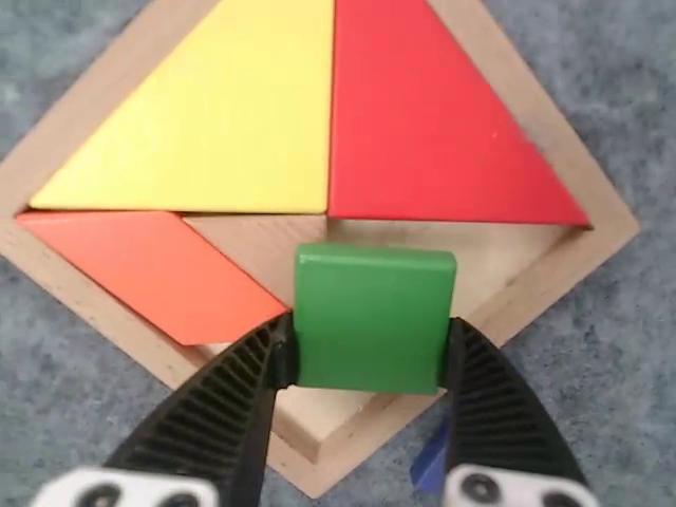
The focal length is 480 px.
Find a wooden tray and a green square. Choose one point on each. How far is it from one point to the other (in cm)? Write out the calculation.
Wooden tray: pixel (607, 226), depth ≈ 12.8 cm
Green square: pixel (375, 311), depth ≈ 10.9 cm
Gap in the image plane ≈ 6.6 cm
Depth gap = 12.8 - 10.9 = 1.9 cm
Total distance = √(gap in the image plane² + depth gap²) = √(6.6² + 1.9²) = 6.9 cm
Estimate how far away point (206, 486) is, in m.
0.072
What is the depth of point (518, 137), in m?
0.117
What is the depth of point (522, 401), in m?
0.092
